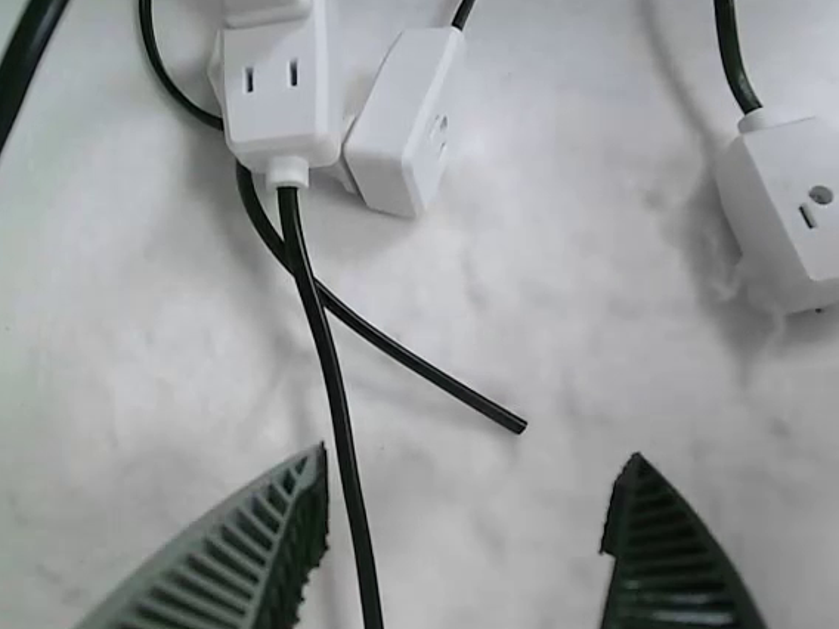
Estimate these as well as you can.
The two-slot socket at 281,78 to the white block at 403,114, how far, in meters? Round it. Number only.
0.03
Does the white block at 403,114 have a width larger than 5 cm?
no
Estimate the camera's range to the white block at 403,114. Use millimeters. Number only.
169
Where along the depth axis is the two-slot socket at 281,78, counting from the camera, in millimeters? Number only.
165
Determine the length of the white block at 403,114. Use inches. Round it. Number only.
2
